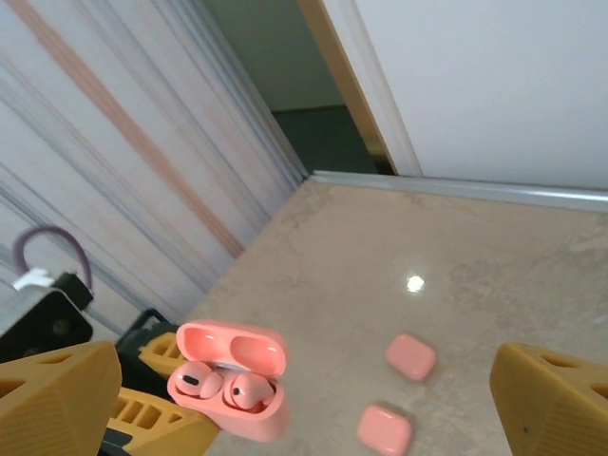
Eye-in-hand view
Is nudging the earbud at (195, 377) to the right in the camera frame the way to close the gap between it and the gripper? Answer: Yes.
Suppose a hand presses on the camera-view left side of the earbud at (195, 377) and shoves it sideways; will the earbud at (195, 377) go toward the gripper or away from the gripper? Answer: Toward the gripper.
